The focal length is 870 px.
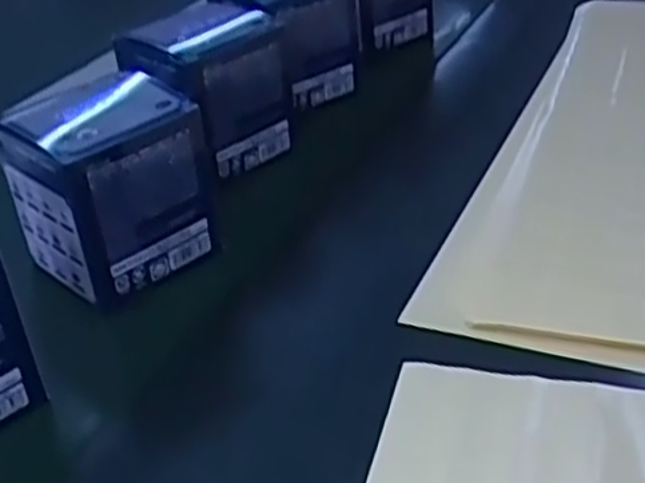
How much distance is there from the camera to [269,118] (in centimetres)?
57.8

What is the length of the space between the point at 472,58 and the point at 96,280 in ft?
1.46

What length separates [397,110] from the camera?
0.76m

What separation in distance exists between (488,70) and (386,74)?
103 mm

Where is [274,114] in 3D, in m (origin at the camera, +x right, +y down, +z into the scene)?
(-0.032, -0.084, 0.578)

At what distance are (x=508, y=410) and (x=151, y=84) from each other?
0.25 m

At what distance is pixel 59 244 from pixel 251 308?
0.12 metres

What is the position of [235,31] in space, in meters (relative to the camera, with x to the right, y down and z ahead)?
(-0.053, -0.130, 0.538)

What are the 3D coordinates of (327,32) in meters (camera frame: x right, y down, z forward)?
(0.004, -0.151, 0.631)

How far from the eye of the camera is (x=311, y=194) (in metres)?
0.63

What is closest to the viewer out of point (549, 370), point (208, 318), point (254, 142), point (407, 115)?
point (549, 370)

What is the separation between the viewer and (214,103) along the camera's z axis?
21.14 inches

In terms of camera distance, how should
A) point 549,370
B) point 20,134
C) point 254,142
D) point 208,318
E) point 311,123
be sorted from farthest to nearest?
point 311,123 > point 254,142 > point 208,318 > point 20,134 > point 549,370

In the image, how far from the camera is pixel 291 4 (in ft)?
2.01

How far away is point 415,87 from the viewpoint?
77.1 centimetres

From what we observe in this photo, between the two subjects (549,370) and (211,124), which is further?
(211,124)

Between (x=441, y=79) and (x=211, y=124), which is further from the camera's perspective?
(x=441, y=79)

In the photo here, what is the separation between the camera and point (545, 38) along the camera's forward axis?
2.564 feet

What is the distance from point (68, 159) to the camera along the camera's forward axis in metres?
0.42

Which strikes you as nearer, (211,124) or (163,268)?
(163,268)

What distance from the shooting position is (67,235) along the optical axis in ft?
1.46

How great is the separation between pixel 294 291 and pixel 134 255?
0.14m

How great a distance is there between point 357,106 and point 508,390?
368mm
